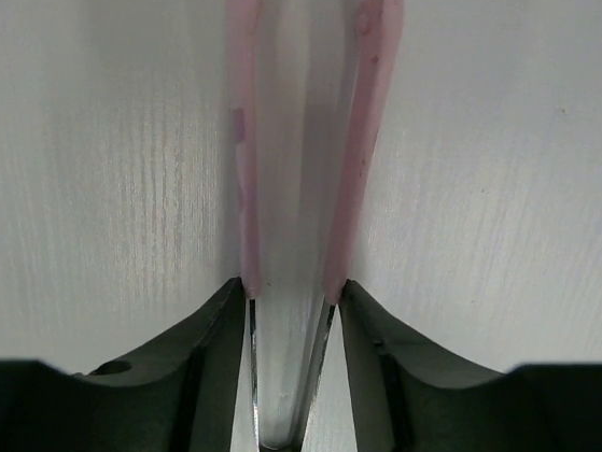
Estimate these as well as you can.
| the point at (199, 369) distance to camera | 0.07 meters |
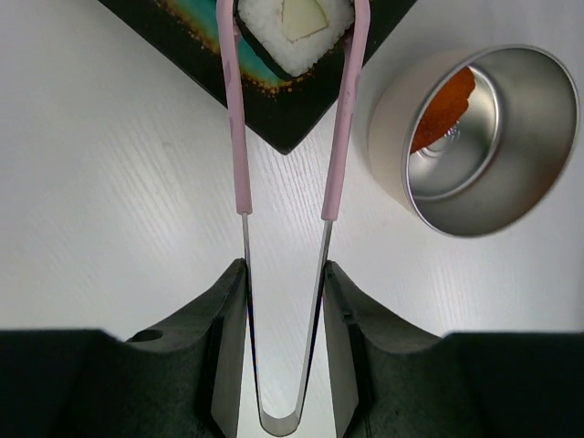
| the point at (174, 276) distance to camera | 0.27 meters |
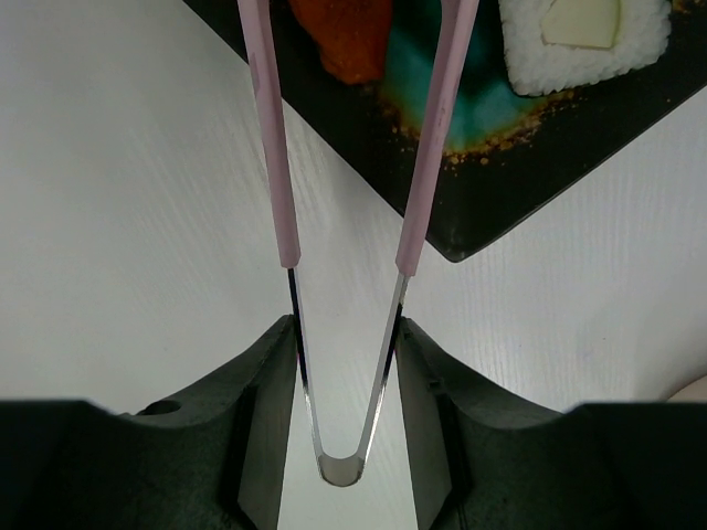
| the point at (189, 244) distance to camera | 0.20 meters |
